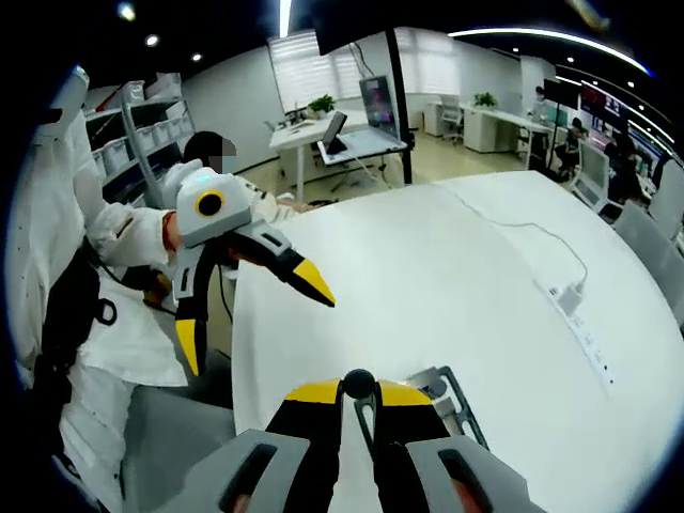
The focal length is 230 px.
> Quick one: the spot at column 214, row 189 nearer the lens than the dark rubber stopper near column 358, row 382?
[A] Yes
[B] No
B
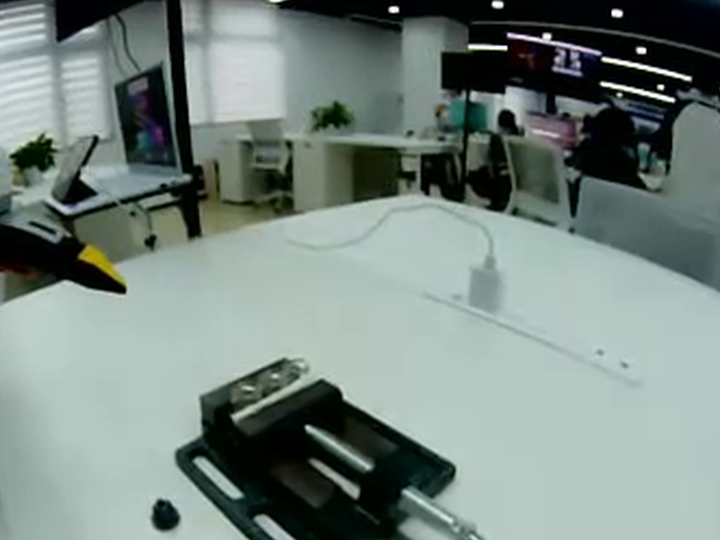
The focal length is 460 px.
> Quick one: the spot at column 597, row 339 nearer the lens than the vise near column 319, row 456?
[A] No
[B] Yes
A
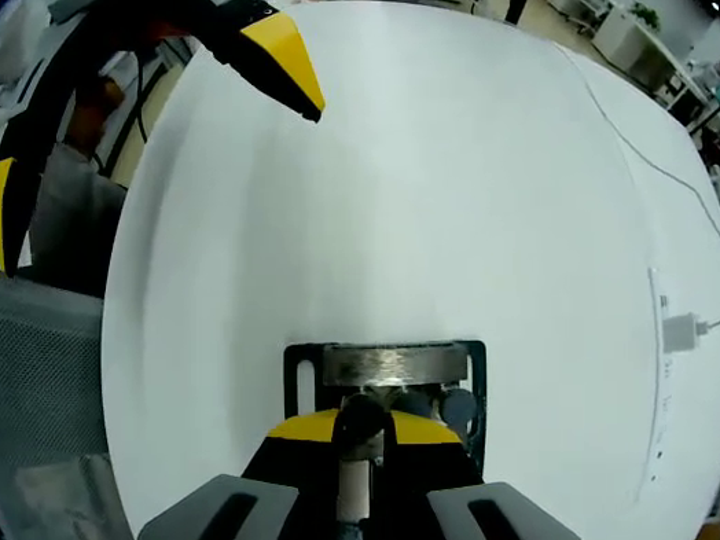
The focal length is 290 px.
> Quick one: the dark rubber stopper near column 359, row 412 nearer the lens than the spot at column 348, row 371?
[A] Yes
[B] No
A
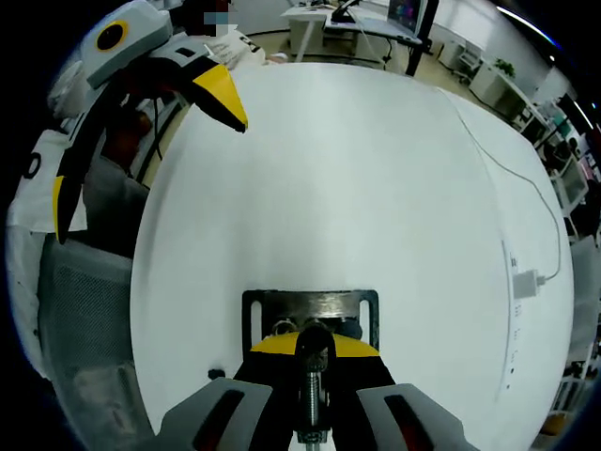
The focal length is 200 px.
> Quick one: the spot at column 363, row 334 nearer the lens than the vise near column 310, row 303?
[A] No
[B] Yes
A
